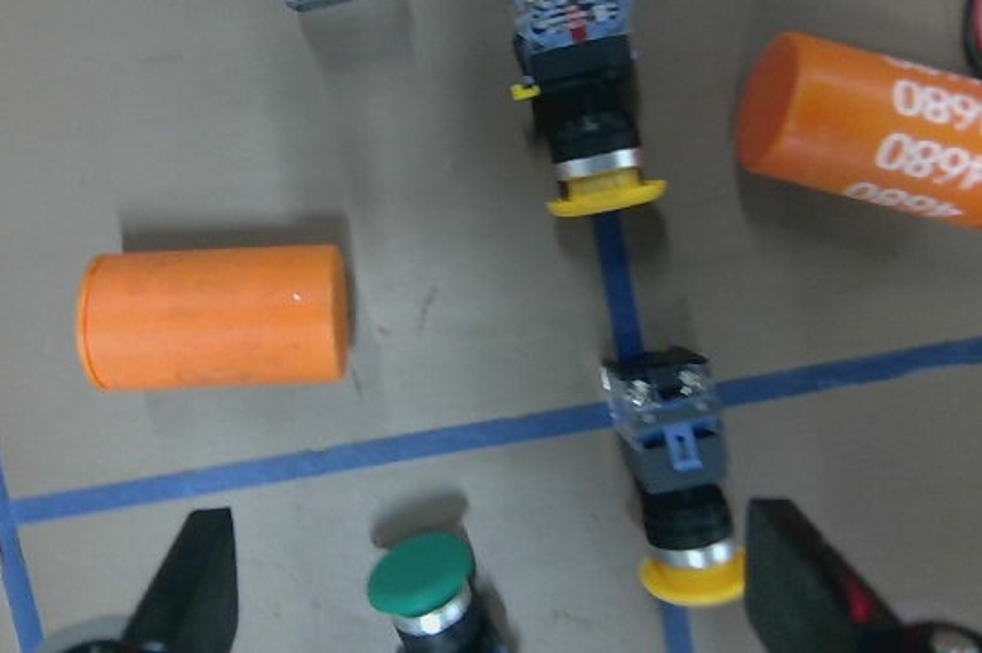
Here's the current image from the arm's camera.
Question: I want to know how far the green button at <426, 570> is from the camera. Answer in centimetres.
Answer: Estimated at 28.9 cm.

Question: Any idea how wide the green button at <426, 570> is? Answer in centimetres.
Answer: Looks like 3.8 cm.

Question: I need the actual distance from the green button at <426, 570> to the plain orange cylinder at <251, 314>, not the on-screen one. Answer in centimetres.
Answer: The distance is about 11.1 cm.

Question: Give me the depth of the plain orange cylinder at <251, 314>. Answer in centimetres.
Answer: It's about 25.9 cm away.

